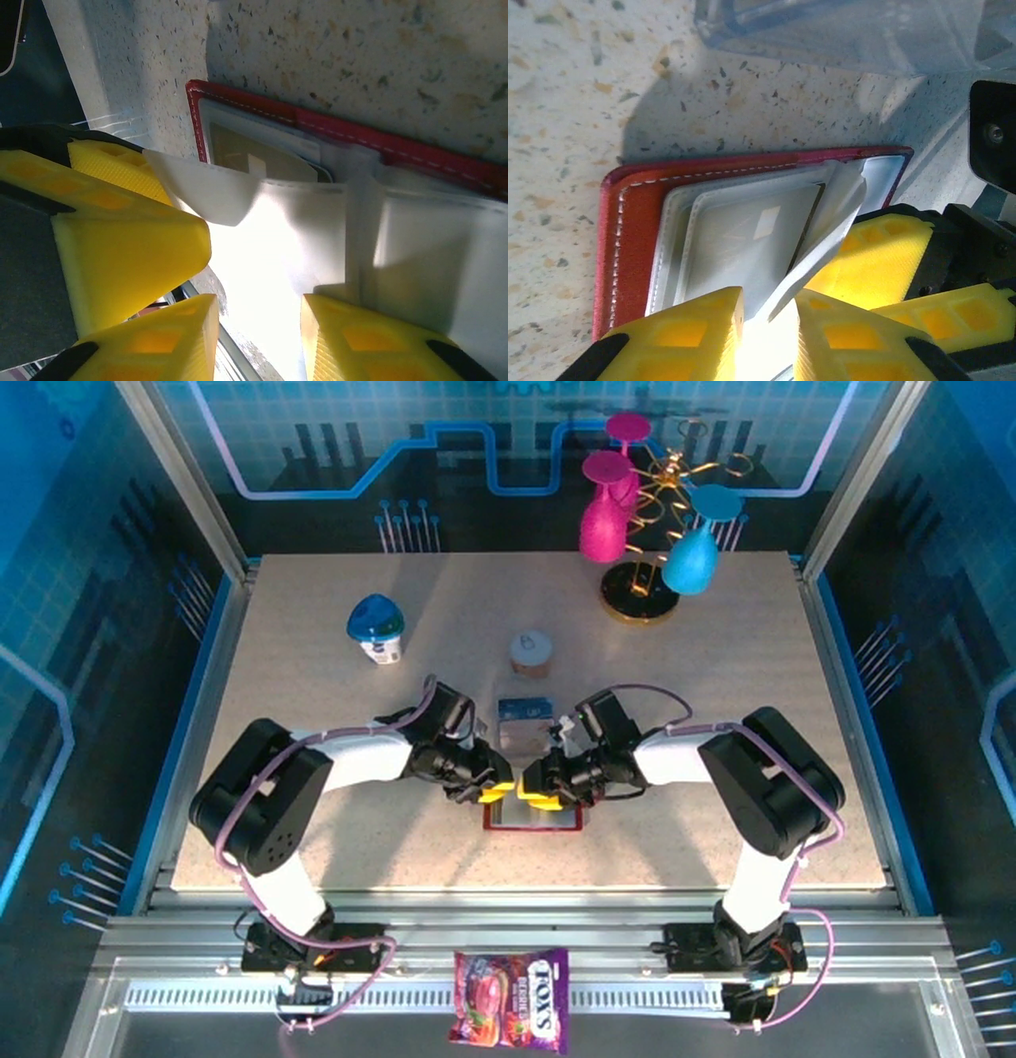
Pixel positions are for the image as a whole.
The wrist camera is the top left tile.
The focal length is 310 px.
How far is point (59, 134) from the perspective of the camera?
114 millimetres

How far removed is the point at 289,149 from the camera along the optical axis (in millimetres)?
76

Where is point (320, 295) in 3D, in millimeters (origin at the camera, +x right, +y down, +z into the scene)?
(18, 28, 87)

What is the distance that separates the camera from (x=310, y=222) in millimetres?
78

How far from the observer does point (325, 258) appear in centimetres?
7.9

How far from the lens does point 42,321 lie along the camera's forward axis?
76mm

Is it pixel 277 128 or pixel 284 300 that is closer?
pixel 277 128

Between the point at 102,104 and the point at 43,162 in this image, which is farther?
the point at 102,104

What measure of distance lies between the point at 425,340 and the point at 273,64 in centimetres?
7.3

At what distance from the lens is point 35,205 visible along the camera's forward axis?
6.9 cm

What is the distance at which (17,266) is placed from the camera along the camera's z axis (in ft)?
0.238

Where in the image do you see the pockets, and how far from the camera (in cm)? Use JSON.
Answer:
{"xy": [269, 237], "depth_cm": 9.5}

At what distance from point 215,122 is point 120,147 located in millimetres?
47

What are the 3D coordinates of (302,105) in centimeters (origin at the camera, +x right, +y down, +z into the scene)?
(1.2, -2.2, 7.9)

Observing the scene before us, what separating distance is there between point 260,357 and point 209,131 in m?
0.148

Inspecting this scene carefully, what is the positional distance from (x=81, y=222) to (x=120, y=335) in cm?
2.6

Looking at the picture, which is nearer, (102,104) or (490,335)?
(490,335)

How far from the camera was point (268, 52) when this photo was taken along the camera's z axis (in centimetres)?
8.2
